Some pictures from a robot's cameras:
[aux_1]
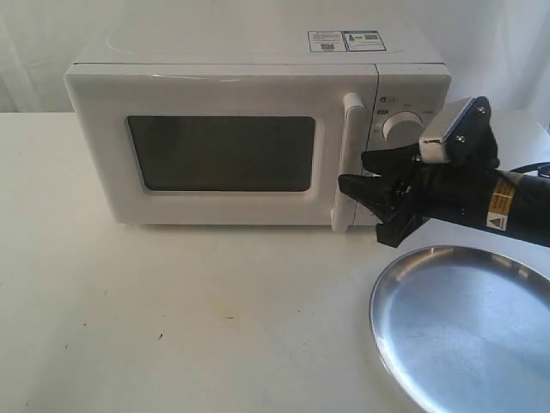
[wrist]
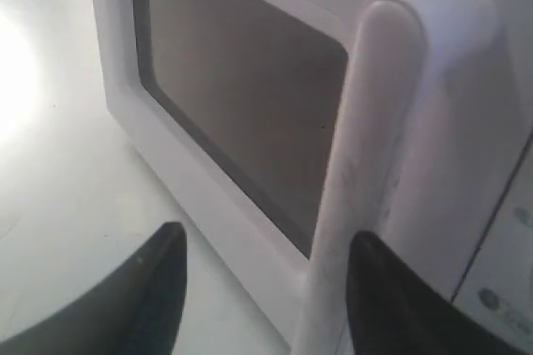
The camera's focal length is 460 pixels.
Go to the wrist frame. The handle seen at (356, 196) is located 2.9cm from the end effector's fingertips.
